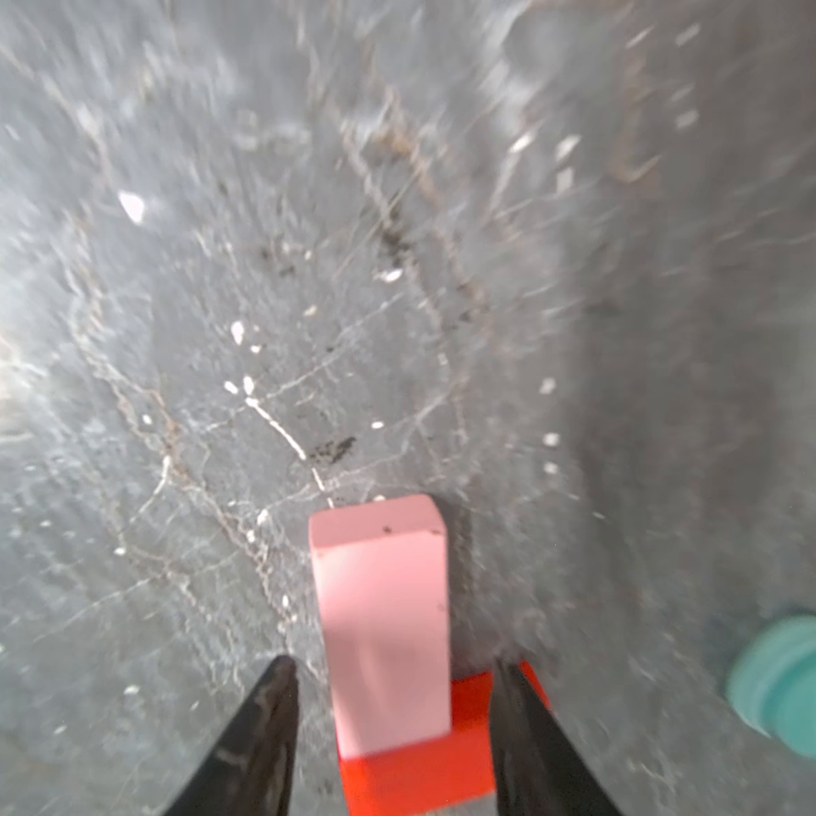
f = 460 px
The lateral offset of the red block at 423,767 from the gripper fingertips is 0.5cm right.
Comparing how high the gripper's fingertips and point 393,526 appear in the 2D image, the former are lower.
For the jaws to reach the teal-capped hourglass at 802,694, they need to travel 12.6cm right, 5.1cm down and 3.3cm forward.
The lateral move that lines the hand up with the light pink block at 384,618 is 0.5cm left.
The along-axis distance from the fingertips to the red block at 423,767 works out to 1.0cm.
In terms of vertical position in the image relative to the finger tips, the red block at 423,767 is further down.
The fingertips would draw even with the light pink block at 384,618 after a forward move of 1.4cm.
